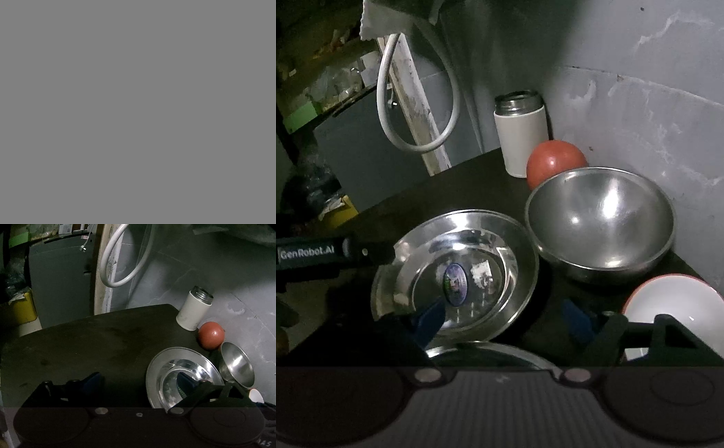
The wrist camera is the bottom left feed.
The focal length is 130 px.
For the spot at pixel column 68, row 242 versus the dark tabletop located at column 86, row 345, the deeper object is the spot at pixel column 68, row 242.
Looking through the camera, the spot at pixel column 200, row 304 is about 273 millimetres away.
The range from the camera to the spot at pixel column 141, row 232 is 353 millimetres.
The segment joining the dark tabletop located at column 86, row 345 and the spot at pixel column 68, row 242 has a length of 681 millimetres.
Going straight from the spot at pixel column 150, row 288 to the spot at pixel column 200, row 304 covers 251 millimetres.
